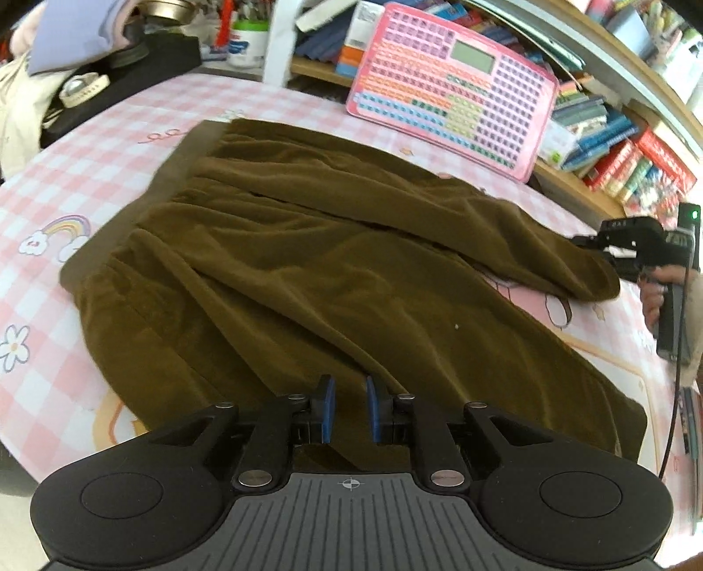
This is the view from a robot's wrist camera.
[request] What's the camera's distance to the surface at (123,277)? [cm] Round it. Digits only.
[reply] 16
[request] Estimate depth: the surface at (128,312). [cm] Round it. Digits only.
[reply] 15
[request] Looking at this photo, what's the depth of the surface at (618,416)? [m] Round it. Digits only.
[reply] 0.22
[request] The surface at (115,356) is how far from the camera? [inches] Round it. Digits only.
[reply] 5
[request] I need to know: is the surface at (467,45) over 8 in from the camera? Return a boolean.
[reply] True
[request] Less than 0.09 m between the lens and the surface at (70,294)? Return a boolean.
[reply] False
